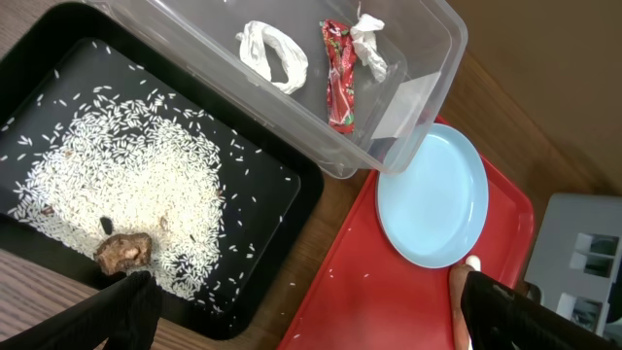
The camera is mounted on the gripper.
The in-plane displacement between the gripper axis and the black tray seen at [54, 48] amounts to 21.3 cm to the left and 5.4 cm up.
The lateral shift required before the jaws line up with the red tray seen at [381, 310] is 8.6 cm to the right.
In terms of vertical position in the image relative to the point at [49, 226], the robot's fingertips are further down.
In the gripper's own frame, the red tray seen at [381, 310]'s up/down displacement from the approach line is 24.6 cm down.
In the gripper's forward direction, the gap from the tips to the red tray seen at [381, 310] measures 20.3 cm.
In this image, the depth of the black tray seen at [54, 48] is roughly 25.9 cm.
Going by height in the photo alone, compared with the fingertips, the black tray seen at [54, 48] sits higher.
